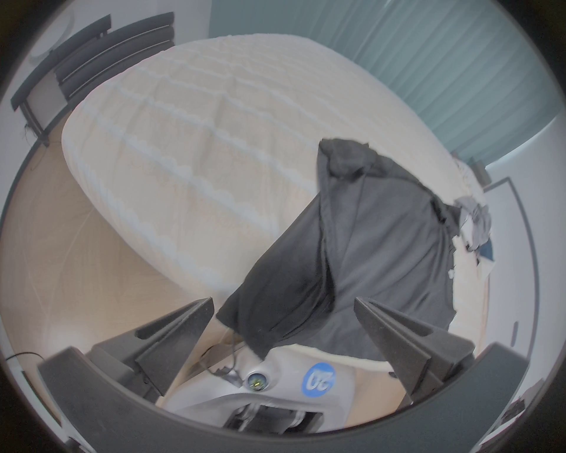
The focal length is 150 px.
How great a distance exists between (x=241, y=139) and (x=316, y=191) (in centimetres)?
12.2

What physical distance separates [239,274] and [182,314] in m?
0.079

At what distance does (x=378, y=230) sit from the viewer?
206 millimetres

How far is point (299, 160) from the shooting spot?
0.201 m

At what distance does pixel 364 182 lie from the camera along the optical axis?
226mm

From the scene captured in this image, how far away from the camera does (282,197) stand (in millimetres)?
177

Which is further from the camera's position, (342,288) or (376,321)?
(342,288)

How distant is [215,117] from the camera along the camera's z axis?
0.181 meters

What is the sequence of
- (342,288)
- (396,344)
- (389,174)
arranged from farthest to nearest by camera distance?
(389,174)
(342,288)
(396,344)

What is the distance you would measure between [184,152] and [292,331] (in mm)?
239

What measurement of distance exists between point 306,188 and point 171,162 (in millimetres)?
168

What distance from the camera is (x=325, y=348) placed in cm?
14.6

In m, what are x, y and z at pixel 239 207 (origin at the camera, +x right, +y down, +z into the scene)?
(-0.046, -0.020, 0.160)

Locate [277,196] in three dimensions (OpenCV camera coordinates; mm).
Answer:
(-6, -34, 176)

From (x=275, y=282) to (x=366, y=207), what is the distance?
171mm

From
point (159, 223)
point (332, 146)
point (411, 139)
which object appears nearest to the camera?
point (159, 223)

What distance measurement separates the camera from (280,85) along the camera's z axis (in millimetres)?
251

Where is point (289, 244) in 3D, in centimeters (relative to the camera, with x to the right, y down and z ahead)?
(0.8, 1.9, 16.2)

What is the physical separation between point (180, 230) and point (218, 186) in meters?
0.062

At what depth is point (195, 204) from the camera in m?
0.146

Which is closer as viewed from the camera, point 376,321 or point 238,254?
point 376,321

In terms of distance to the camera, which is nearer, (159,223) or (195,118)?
(159,223)

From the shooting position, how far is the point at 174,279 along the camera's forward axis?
134 millimetres
